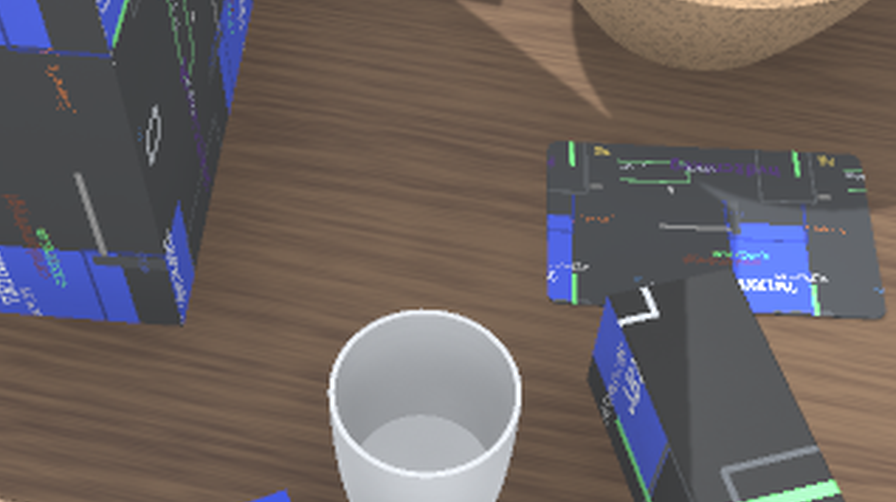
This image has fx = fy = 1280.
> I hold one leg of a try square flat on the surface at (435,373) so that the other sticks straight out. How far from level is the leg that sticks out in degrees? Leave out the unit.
3
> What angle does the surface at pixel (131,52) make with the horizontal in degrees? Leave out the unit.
90
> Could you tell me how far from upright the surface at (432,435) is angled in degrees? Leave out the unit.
90
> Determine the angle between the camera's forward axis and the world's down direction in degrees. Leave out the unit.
36
